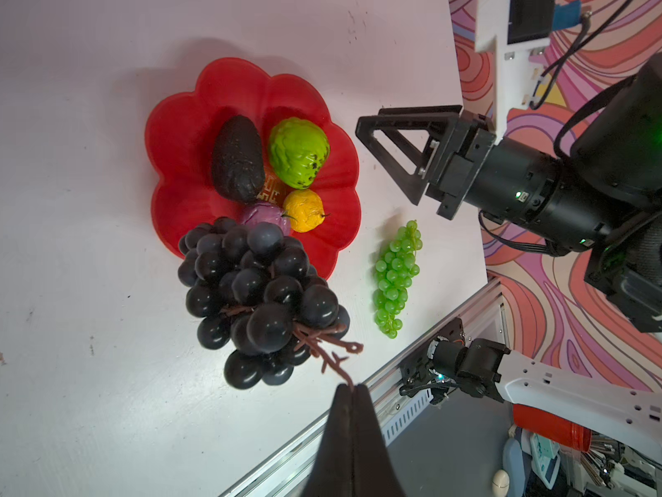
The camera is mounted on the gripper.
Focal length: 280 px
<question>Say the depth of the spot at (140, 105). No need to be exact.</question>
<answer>300 mm</answer>
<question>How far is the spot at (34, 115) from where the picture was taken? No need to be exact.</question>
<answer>260 mm</answer>
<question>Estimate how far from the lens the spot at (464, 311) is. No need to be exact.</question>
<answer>629 mm</answer>
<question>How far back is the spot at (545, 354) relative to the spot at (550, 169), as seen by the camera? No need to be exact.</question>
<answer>489 mm</answer>
